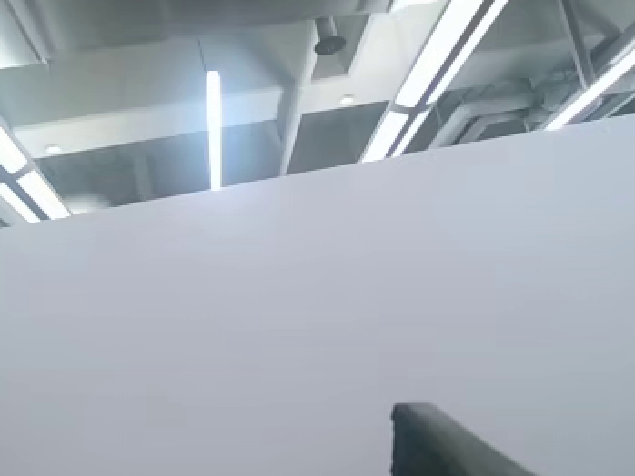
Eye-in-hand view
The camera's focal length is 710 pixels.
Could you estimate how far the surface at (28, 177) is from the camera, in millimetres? 2219 millimetres
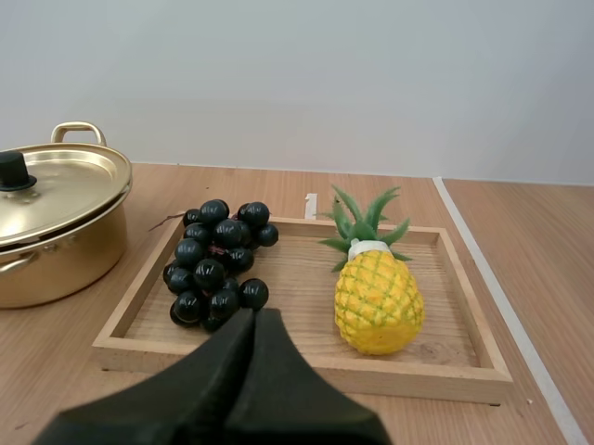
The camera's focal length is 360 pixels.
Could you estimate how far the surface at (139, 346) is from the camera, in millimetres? 229 millimetres
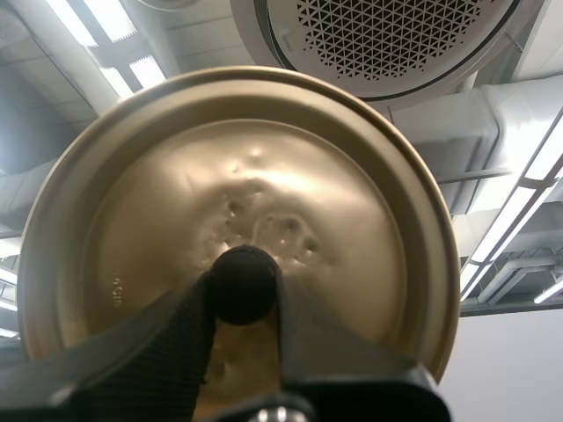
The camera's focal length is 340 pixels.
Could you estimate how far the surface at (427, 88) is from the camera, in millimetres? 1289 millimetres
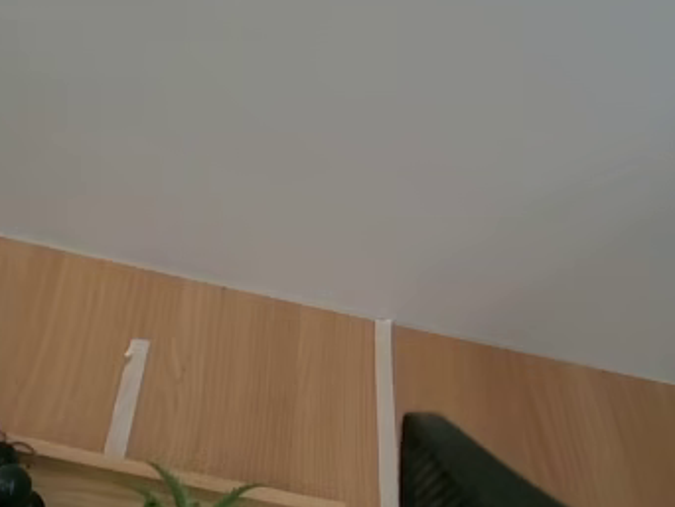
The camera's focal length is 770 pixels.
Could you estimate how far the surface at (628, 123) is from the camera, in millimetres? 431 millimetres
